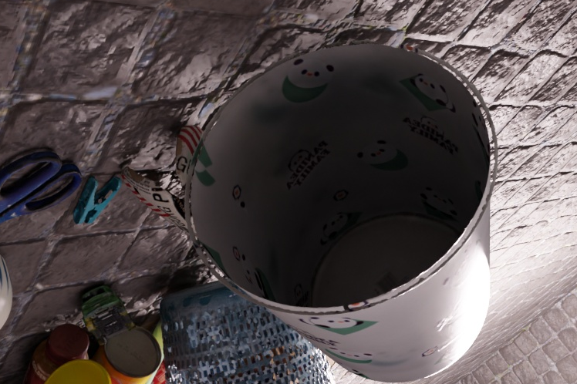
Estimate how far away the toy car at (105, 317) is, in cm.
73.1
